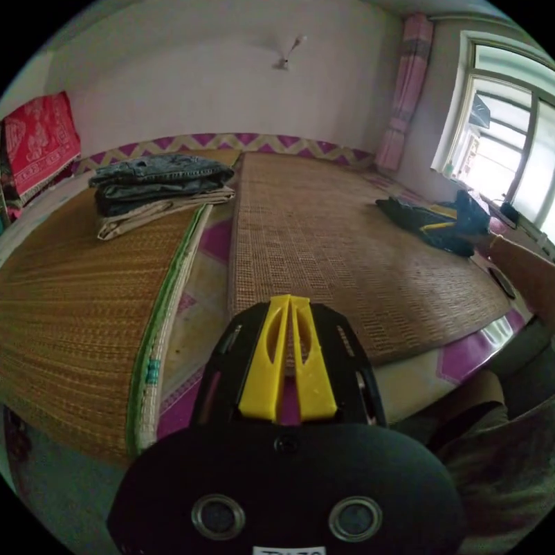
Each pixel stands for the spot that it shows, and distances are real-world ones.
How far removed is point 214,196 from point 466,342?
2.535 feet

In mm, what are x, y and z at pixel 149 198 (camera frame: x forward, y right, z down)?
(444, -344, -214)

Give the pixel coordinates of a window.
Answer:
(547, 158)

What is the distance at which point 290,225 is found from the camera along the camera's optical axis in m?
0.523

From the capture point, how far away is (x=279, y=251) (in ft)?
1.377

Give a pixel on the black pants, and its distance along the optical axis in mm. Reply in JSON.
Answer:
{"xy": [412, 214], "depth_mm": 648}

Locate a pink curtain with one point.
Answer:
(408, 88)

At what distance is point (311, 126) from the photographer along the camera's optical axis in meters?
1.702

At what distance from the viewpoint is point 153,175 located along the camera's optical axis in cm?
40.2

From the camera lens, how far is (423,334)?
0.288m

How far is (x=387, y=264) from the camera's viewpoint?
1.456 feet

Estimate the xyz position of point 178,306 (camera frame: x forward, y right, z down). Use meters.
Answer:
(0.296, -0.163, 0.045)

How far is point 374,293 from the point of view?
35.7cm

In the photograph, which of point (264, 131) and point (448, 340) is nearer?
point (448, 340)

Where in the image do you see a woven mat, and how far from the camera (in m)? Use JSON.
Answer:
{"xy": [332, 248], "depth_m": 0.460}

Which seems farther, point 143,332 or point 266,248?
point 266,248

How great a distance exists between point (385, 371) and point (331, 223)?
0.449 meters

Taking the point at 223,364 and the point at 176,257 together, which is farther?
the point at 176,257

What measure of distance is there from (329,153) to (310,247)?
2.016 meters

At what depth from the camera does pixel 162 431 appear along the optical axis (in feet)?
0.514

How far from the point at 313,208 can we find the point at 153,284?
53.9 centimetres
